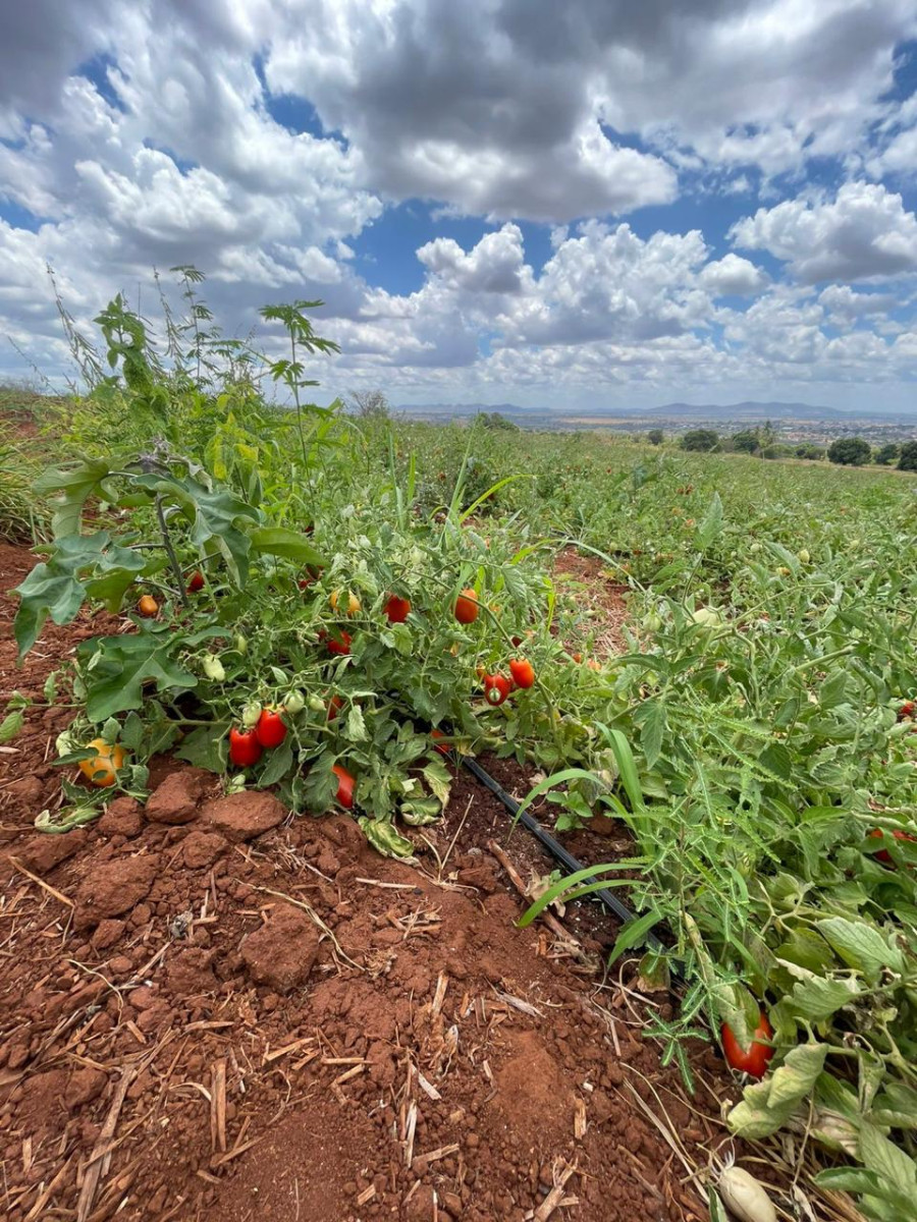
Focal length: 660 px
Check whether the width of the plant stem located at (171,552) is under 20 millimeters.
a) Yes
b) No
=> a) Yes
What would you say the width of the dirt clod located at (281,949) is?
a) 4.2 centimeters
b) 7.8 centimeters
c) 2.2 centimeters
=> b) 7.8 centimeters
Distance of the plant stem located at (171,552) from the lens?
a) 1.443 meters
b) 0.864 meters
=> b) 0.864 meters
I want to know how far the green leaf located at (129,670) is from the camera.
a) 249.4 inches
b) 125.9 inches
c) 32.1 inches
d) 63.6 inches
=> c) 32.1 inches
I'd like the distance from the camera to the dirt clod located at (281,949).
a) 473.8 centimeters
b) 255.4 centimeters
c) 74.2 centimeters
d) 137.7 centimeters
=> c) 74.2 centimeters
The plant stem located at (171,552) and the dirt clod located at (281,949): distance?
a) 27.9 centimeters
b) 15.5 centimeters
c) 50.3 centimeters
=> c) 50.3 centimeters
